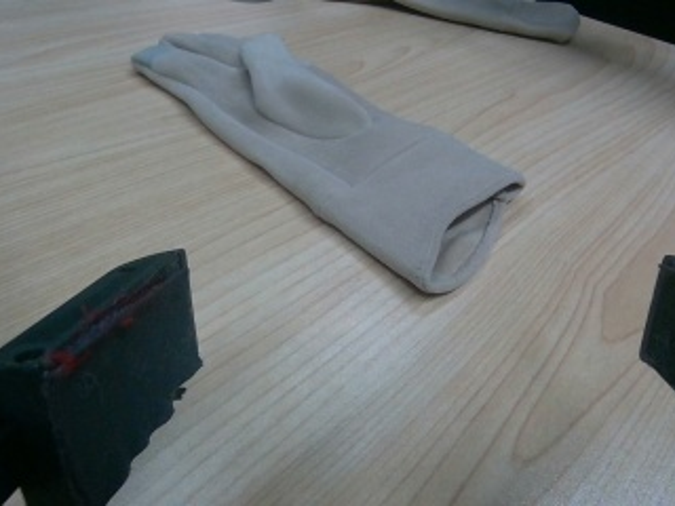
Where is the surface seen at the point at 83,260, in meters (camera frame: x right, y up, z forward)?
(-0.089, -0.003, 0.168)

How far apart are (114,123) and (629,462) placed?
0.848 feet

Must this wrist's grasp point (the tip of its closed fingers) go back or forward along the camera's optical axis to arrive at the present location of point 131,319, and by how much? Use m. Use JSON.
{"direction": "back", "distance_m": 0.043}

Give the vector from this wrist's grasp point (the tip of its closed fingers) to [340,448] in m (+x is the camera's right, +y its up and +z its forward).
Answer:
(-0.019, -0.045, 0.010)

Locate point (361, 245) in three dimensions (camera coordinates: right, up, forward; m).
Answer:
(0.010, 0.003, 0.179)

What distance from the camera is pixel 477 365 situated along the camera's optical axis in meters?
0.141

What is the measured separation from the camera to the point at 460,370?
13.9 cm

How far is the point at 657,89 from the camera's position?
0.308 meters

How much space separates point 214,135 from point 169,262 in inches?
6.68

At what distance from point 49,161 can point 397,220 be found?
15.8 centimetres

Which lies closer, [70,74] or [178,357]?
[178,357]

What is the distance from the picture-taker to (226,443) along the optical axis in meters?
0.122

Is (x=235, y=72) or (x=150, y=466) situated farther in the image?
(x=235, y=72)

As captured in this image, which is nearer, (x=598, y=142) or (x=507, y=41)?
(x=598, y=142)

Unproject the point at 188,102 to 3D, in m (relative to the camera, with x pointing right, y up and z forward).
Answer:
(-0.080, 0.082, 0.254)

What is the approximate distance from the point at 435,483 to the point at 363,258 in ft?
0.276

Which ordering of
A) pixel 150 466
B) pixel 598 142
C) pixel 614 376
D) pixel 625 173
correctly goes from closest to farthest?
pixel 150 466 → pixel 614 376 → pixel 625 173 → pixel 598 142

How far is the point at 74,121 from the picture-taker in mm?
240

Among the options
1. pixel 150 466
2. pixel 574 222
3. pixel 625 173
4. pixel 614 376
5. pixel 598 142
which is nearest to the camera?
pixel 150 466

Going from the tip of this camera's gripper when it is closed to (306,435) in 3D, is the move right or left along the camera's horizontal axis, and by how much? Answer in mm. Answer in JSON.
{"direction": "left", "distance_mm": 28}

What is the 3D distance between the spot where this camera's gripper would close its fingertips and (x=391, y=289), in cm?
5.3

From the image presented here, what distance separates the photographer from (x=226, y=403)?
5.11 inches

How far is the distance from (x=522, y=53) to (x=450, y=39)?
2.27 inches

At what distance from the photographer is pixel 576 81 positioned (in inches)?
12.23

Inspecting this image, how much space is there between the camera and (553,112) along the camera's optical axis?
275mm

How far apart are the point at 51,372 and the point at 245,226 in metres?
0.133

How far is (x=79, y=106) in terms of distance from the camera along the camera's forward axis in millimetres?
251
